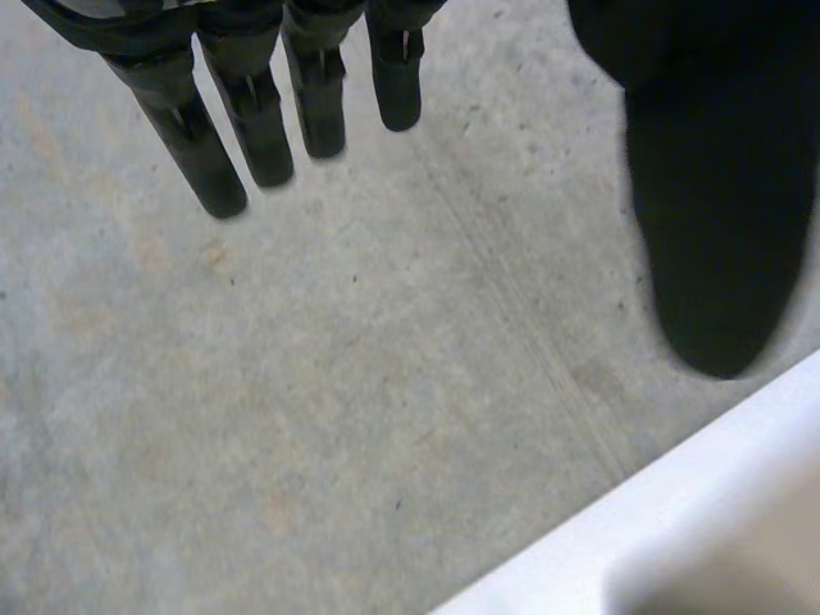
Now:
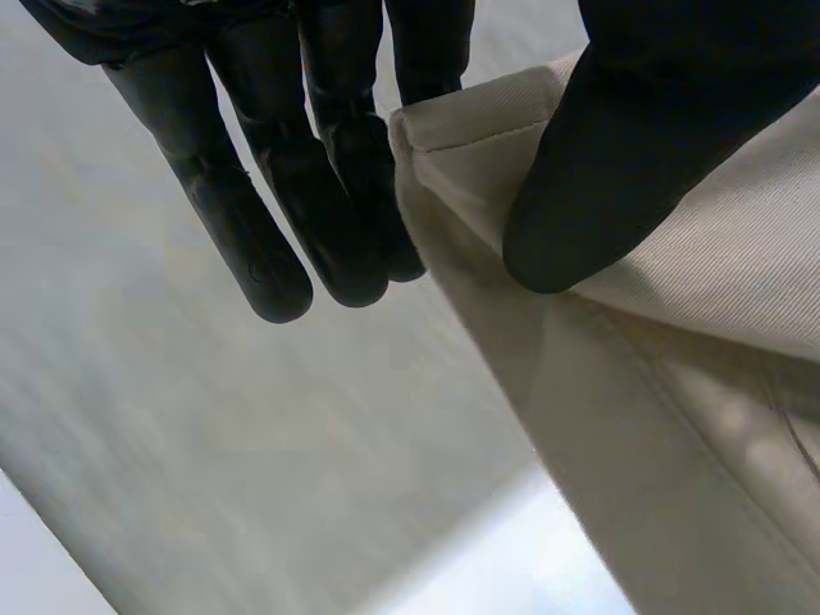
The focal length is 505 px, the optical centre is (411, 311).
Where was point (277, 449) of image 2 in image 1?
[222, 472]
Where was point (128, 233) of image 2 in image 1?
[101, 214]
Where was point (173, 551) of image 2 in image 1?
[78, 585]
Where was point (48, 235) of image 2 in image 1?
[17, 207]
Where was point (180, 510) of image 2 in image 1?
[96, 533]
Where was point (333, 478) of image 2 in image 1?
[283, 517]
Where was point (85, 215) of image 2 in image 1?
[60, 191]
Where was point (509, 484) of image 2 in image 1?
[497, 553]
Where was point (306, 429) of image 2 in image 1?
[260, 453]
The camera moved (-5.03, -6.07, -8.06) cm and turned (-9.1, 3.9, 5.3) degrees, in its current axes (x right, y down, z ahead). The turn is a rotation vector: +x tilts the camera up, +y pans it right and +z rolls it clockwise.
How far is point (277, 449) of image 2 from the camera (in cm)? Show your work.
Same point in image 1: (222, 472)
Lens distortion: small
Corrected for the turn = (222, 472) rotated by (9.1, -3.9, -5.3) degrees = (202, 408)
Shift in x = 202 − 277 = -75 px
Pixels from centre = 202 − 411 = -209 px
Depth = (focal length × move right − pixels from centre × move ahead) ÷ shift = (505 × (-5.03) − (-209) × (-8.06)) ÷ (-75) = (-2540.15 − 1684.54) ÷ (-75) = -4224.69 ÷ (-75) = 56.3 cm
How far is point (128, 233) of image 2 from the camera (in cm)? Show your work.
Same point in image 1: (101, 214)
Lens distortion: small
Corrected for the turn = (101, 214) rotated by (9.1, -3.9, -5.3) degrees = (25, 155)
Shift in x = 25 − 128 = -103 px
Pixels from centre = 25 − 411 = -386 px
Depth = (focal length × move right − pixels from centre × move ahead) ÷ shift = (505 × (-5.03) − (-386) × (-8.06)) ÷ (-103) = (-2540.15 − 3111.16) ÷ (-103) = -5651.31 ÷ (-103) = 54.9 cm
